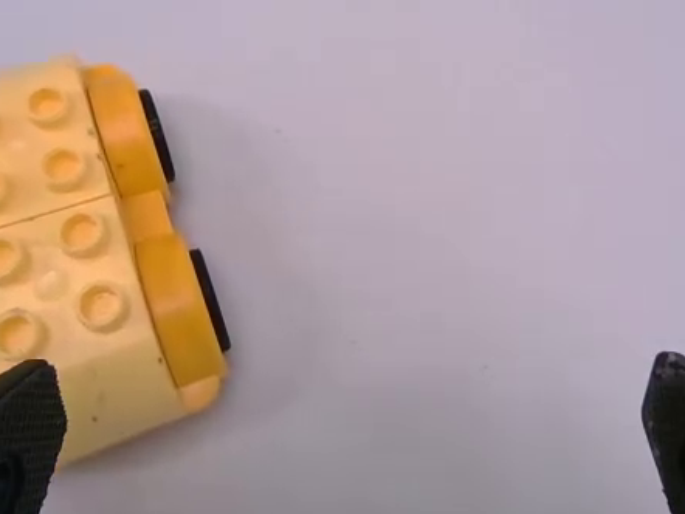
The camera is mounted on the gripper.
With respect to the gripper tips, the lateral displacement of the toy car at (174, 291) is 3.9 centimeters to the left.
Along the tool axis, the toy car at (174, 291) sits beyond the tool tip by 3.7 centimeters.
